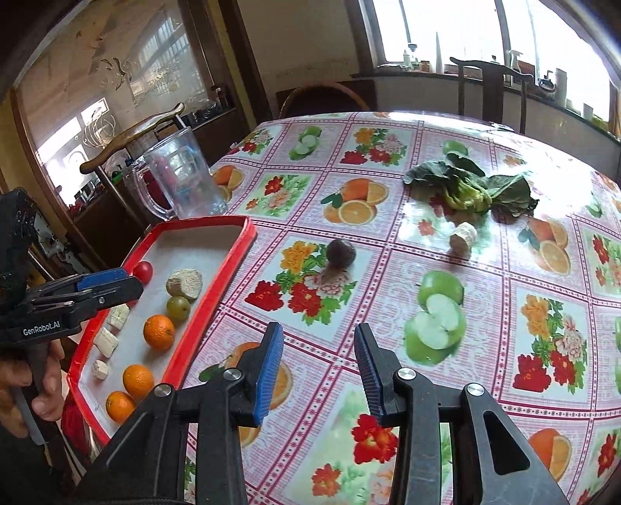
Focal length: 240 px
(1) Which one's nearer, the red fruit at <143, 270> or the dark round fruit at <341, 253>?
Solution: The dark round fruit
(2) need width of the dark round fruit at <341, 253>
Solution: 2.6 centimetres
